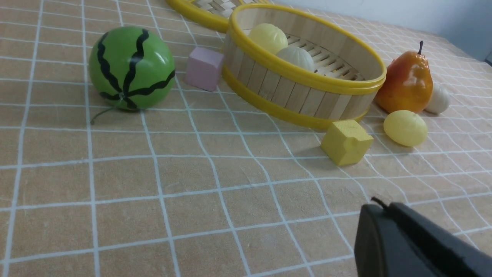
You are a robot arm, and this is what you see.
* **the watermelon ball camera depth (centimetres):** 28.6
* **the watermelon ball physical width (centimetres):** 7.2
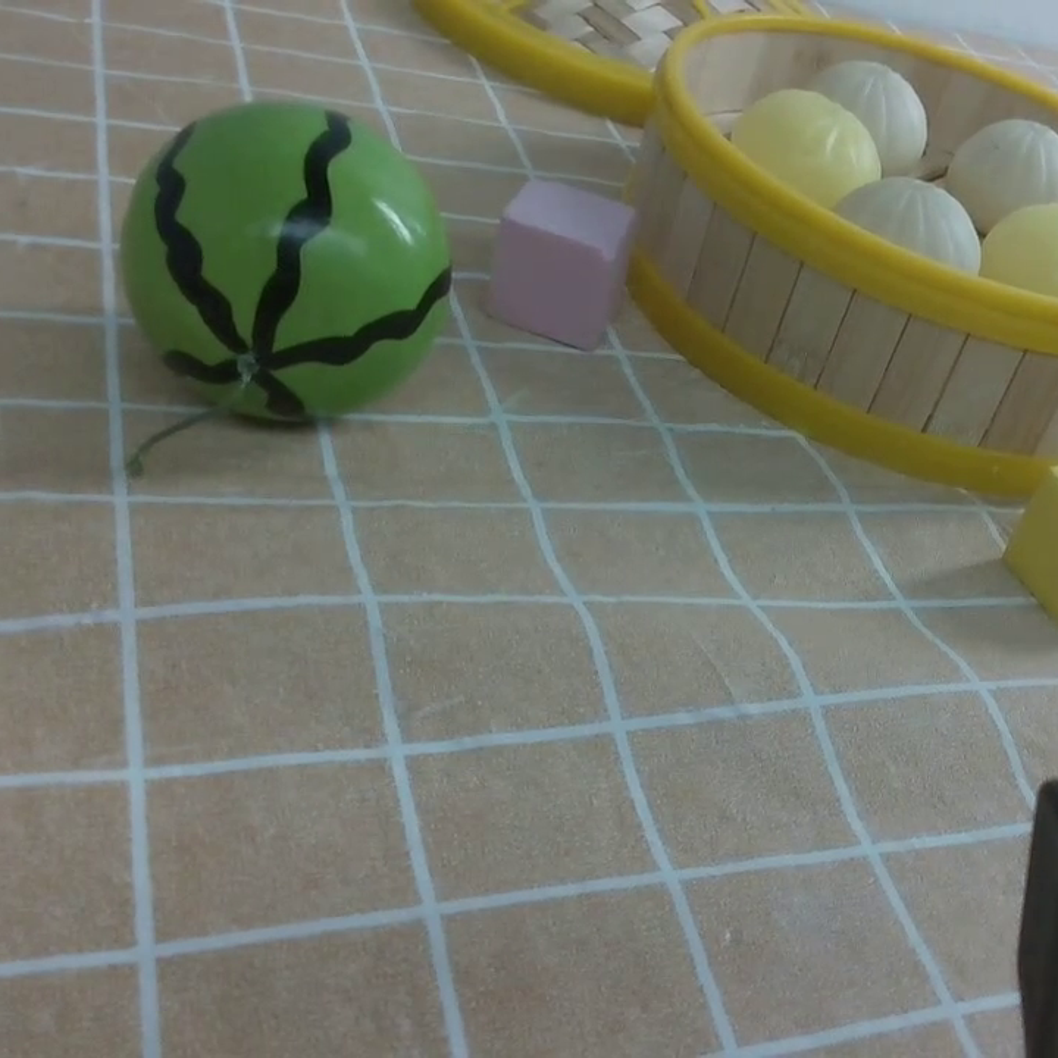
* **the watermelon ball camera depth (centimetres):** 28.6
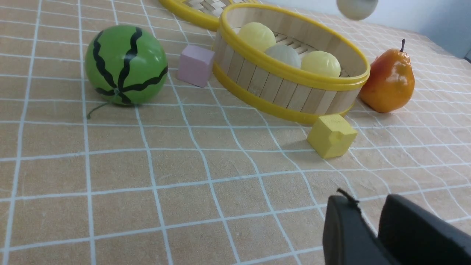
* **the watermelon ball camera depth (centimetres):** 28.6
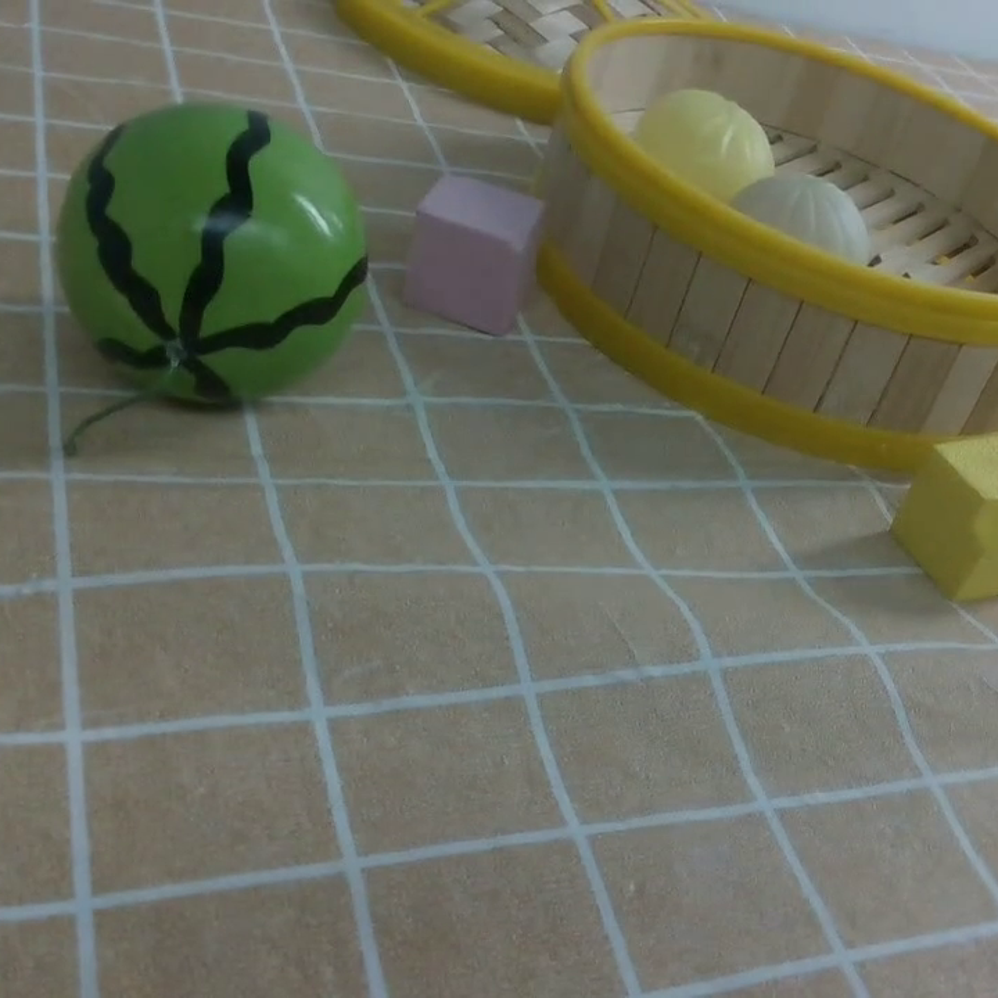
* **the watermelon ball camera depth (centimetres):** 28.6
